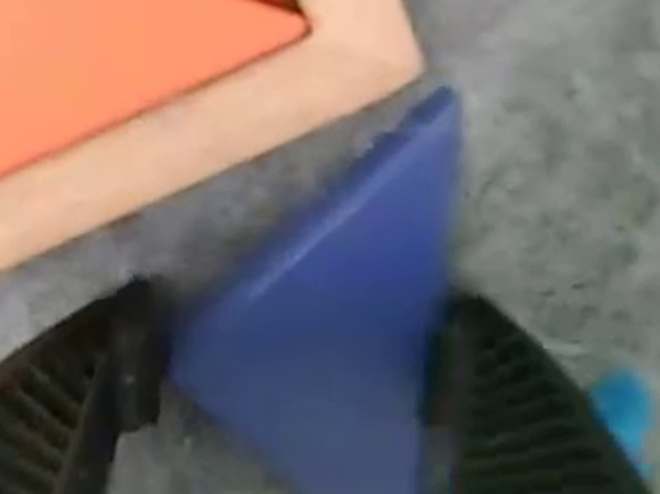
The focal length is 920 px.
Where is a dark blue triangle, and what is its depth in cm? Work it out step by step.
Pixel: (328, 290)
Edge pixels: (203, 301), (431, 329)
Apparent span = √((431 - 203)² + (329 - 301)²) = 230 px
Physical span ≈ 2.7 cm
Depth = focal length · physical span / apparent span = 920 · 2.7 / 230 = 10.8 cm
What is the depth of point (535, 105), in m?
0.11
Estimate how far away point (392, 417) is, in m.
0.11
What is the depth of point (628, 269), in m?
0.12
